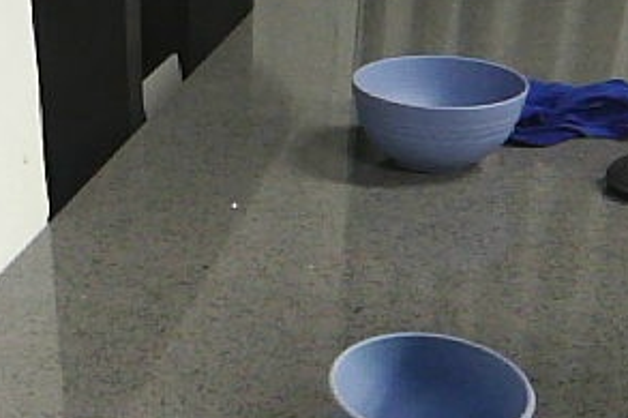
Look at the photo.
Turning the camera which way, left or right, would succeed in moving the blue bowl near (434,110) toward the centre of the frame?
=> right
Sweeping your eyes across from the left edge, would the pale blue ribbed cup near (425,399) be seen before or after the midpoint?
=> after
Hit the pale blue ribbed cup sideways toward the nearest side edge of the frame. Which way is that, left or right?
=> right
